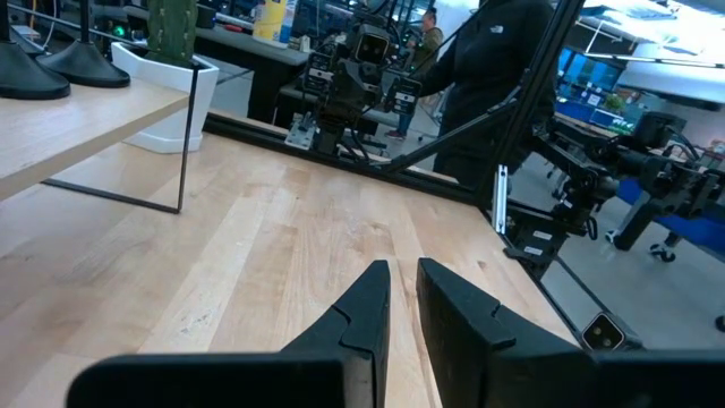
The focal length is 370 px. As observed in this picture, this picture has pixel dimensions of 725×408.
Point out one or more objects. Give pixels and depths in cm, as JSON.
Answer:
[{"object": "dark jacket", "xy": [499, 68], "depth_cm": 97.9}]

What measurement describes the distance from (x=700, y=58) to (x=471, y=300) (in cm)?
544.9

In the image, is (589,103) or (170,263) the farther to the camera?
(589,103)

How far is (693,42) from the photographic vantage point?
3.890 meters

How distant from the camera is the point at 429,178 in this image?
33.08 inches

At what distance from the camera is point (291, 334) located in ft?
1.083

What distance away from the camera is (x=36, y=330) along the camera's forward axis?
0.857 feet

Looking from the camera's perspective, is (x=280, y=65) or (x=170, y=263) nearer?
(x=170, y=263)

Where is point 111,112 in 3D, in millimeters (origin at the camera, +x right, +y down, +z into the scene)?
(-194, -73, 278)

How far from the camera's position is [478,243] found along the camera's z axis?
2.120ft

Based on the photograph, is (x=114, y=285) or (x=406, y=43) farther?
(x=406, y=43)

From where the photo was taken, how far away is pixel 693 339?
2478 millimetres

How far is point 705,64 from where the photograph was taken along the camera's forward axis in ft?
12.484

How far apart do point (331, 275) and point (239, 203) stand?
182 millimetres

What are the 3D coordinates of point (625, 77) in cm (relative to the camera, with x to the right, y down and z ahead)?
(301.2, -150.9, 419.3)

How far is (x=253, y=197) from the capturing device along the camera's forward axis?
1.768 ft

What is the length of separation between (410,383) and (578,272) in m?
3.064

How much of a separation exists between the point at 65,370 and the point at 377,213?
0.454 m
